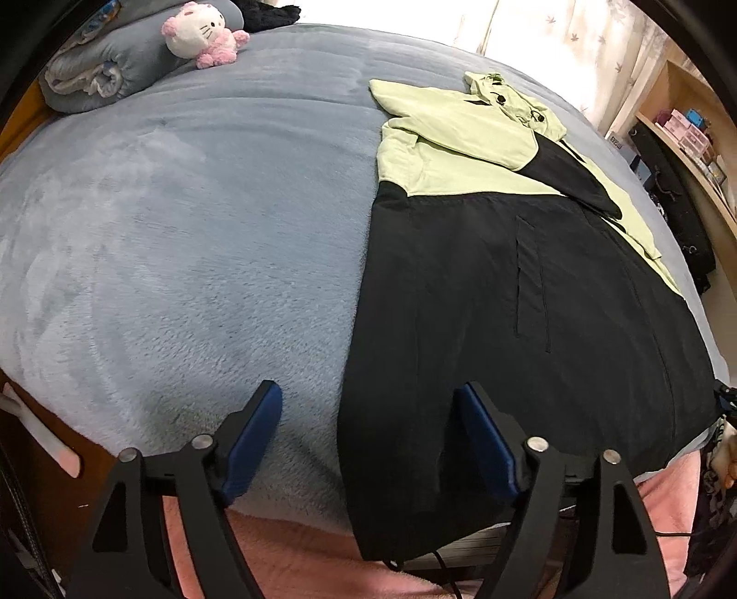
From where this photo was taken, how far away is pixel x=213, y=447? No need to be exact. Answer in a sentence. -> The distance from the camera to pixel x=213, y=447 is 68mm.
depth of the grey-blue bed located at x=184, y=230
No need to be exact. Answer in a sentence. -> The estimated depth of the grey-blue bed located at x=184, y=230 from the camera is 148mm.
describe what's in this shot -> A wide-angle view of a two-tone jacket laid out on a plush-covered bed, with a small plush toy by a rolled blanket at the back and dark gripper fingers in the foreground.
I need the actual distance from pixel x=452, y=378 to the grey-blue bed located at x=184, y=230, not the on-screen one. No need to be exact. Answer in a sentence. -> The grey-blue bed located at x=184, y=230 lies at a distance from pixel x=452, y=378 of about 176mm.
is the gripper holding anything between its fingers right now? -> No, both grippers are open and not gripping anything.
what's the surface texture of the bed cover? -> soft, fuzzy plush
